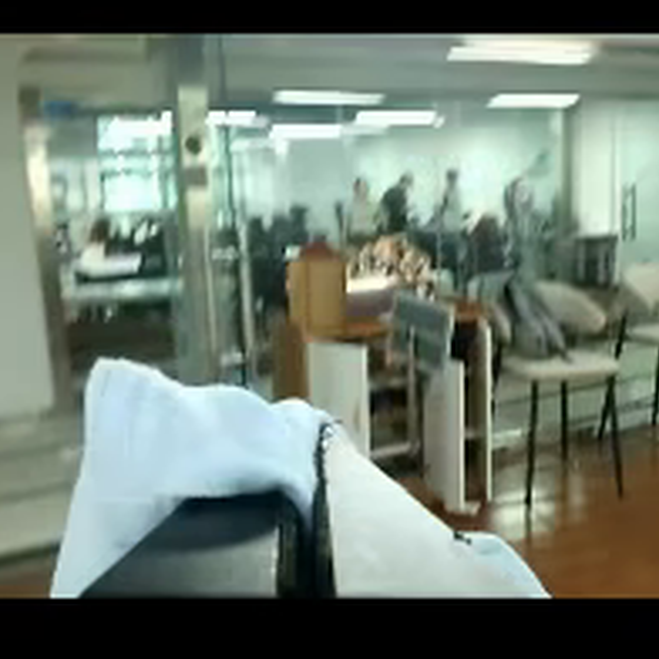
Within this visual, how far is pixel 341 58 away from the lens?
3.275m

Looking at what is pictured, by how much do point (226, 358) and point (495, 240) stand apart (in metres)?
1.289

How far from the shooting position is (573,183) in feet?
12.008

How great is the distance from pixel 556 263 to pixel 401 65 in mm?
1114

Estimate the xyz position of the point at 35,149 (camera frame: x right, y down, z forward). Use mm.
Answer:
(-985, -603, 2684)

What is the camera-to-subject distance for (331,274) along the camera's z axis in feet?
8.960

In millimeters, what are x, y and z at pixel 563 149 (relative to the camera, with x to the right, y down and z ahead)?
(1047, -807, 3639)

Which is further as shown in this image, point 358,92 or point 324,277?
point 358,92

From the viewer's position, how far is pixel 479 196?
3.508m

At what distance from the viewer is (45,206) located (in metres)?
2.711

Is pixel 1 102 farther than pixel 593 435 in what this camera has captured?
No

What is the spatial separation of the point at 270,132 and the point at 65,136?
83.0cm

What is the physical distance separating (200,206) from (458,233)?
116.4cm

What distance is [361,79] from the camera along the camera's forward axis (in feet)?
10.866

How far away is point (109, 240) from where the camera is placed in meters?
2.784

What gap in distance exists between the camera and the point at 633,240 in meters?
3.806

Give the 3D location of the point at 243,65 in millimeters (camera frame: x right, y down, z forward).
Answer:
(-334, -1030, 3139)

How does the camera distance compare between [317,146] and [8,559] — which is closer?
[8,559]

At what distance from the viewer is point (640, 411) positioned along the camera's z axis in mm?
3597

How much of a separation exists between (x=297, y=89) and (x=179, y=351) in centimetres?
116.6

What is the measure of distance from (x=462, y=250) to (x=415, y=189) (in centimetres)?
32.4

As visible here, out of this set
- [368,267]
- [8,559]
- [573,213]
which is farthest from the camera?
[573,213]

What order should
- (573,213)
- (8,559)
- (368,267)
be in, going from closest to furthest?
(8,559) → (368,267) → (573,213)
